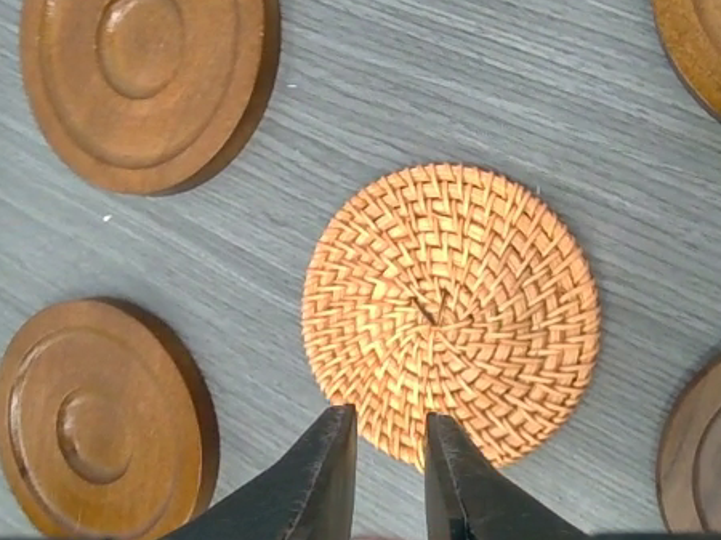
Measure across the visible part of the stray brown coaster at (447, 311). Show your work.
Real span ≈ 9.8 cm
Edges: (348, 202), (554, 430)
Span in the image = √((554 - 348)² + (430 - 202)²) = 307 px
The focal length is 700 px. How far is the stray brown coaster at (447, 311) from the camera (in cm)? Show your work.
Depth = focal length × real span / span in the image = 700 × 9.8 / 307 = 22.3 cm
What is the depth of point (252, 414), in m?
0.259
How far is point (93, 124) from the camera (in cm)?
25.9
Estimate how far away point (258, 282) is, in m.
0.251
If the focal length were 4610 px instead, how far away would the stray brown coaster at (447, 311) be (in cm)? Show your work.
Depth = focal length × real span / span in the image = 4610 × 9.8 / 307 = 147.2 cm
